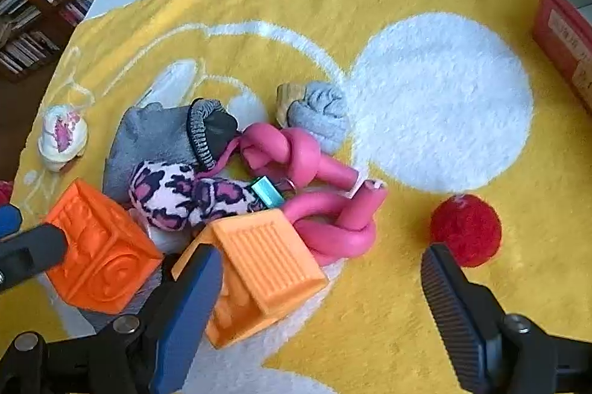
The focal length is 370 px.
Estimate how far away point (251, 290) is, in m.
0.159
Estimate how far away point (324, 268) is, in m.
0.221
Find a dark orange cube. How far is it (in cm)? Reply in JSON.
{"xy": [99, 255], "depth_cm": 16.0}
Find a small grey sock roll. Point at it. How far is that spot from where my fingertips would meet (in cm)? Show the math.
Where the fingertips would meet: pixel (323, 256), depth ~ 12.9 cm
Small grey sock roll: pixel (319, 106), depth ~ 23.5 cm
Forward = object depth - fingertip depth = 23.5 - 12.9 = 10.6 cm
Right of the fingertips ~ -0.1 cm
Down from the fingertips ~ -6.6 cm
Straight-line distance = sqrt(forward**2 + right**2 + down**2) = sqrt(10.6**2 + (-0.1)**2 + (-6.6)**2) = 12.5 cm
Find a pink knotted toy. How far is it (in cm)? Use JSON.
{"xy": [321, 176], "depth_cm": 23.0}
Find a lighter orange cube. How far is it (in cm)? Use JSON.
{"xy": [259, 266], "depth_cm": 17.3}
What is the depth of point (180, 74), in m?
0.335
